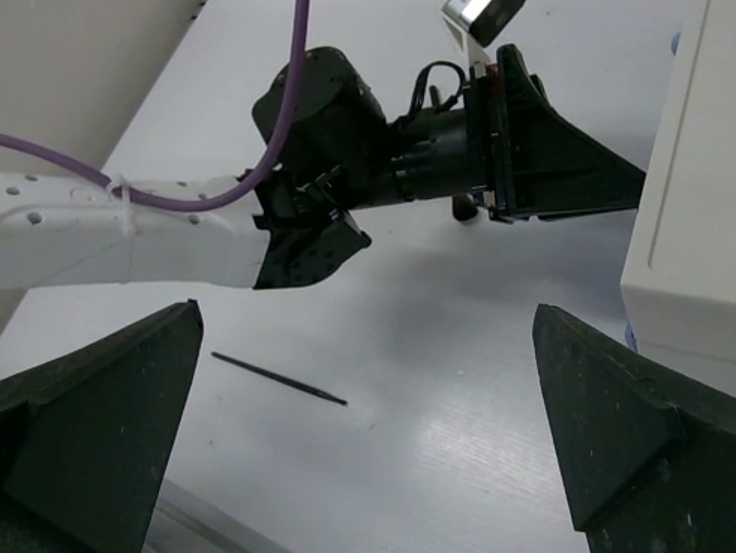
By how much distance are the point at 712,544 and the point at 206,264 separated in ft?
1.14

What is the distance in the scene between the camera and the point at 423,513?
432mm

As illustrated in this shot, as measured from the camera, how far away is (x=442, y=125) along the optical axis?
35.8 centimetres

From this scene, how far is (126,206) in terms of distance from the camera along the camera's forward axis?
345 millimetres

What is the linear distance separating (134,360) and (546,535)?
0.35m

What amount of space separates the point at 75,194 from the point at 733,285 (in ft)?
1.12

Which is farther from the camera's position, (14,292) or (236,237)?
(14,292)

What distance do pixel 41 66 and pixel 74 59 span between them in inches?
1.94

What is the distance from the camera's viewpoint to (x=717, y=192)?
0.27 metres

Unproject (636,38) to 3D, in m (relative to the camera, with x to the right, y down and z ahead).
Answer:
(0.246, -0.219, 0.518)

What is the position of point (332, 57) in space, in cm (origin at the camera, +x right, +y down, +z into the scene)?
(-2.1, -13.0, 34.4)

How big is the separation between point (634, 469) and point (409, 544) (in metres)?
0.38

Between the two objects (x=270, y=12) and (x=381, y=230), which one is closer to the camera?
(x=381, y=230)

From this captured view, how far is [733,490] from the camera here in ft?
0.21

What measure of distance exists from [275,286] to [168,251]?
80mm

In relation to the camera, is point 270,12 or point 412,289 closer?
point 412,289

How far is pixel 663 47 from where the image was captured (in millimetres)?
501

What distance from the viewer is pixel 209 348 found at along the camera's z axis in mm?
594

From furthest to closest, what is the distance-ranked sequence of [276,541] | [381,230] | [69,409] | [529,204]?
[381,230], [276,541], [529,204], [69,409]

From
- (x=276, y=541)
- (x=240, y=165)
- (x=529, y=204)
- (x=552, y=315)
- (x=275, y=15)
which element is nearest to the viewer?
(x=552, y=315)

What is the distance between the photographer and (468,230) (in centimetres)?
51.3

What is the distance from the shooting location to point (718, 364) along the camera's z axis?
318mm

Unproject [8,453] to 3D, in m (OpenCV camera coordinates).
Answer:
(-0.047, 0.023, 0.079)
